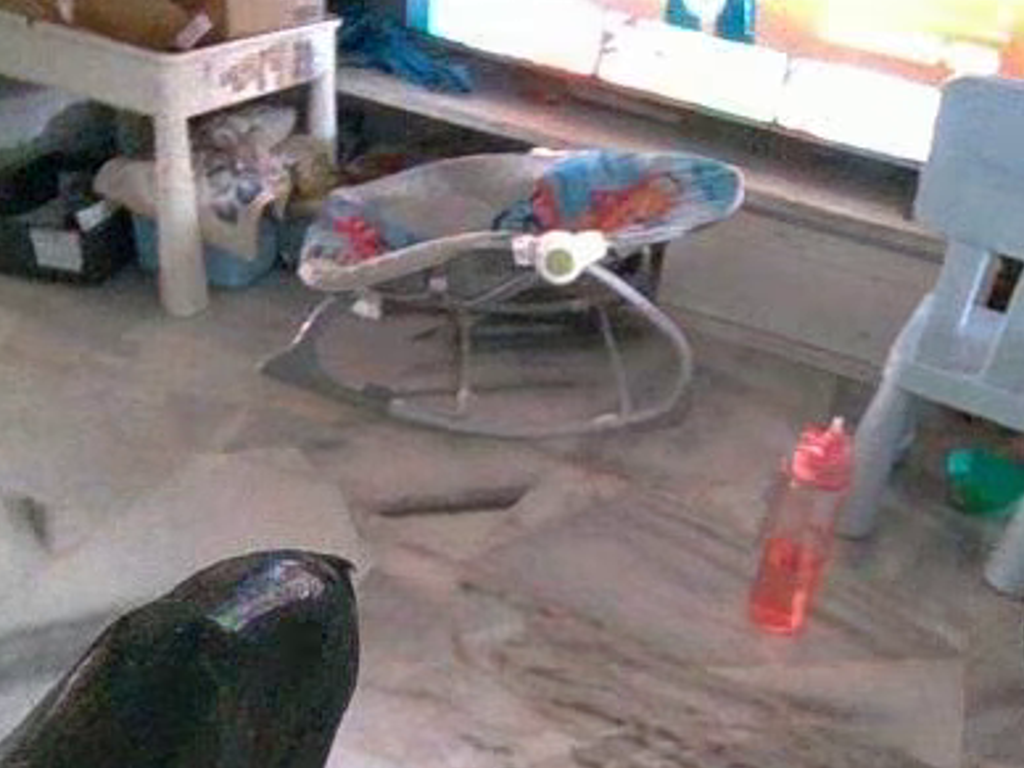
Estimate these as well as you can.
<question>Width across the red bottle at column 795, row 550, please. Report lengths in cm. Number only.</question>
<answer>7.7</answer>
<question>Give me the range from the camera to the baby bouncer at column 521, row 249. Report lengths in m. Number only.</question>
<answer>1.447</answer>
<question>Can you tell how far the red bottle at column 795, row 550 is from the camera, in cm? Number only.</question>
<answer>126.3</answer>
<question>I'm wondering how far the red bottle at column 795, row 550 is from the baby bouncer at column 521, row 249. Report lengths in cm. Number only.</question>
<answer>55.7</answer>
